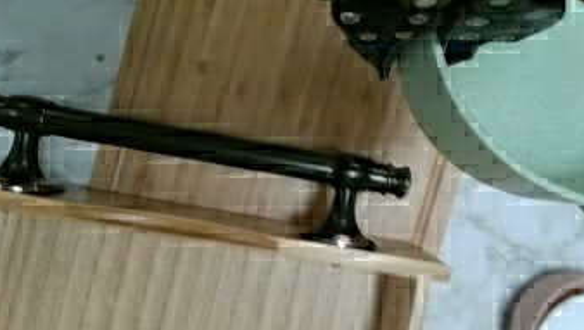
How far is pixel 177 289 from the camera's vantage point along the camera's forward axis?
0.431 metres

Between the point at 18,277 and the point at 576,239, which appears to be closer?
the point at 18,277

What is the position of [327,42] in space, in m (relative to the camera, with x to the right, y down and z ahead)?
(0.030, -0.102, 0.445)

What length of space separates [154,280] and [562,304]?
12.78 inches

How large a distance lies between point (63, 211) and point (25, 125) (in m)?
0.070

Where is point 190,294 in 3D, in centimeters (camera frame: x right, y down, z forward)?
(-8.2, 10.5, 43.1)

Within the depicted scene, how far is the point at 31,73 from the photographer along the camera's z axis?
0.457m

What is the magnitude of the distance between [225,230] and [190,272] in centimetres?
9.4

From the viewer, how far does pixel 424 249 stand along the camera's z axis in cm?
45.0

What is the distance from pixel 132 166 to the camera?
441mm

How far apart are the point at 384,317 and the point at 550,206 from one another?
183 mm

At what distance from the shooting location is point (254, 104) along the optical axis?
1.458ft

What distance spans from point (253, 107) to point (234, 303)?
0.528 feet

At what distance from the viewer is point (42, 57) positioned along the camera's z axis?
457 millimetres

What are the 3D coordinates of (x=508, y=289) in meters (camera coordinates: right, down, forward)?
(0.191, 0.110, 0.467)

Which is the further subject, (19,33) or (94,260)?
(19,33)

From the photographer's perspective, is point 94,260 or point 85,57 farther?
point 85,57

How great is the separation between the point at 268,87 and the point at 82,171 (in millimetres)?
172

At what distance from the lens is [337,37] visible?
1.460 feet

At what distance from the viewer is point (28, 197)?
34.2 centimetres

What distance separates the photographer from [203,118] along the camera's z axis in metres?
0.444
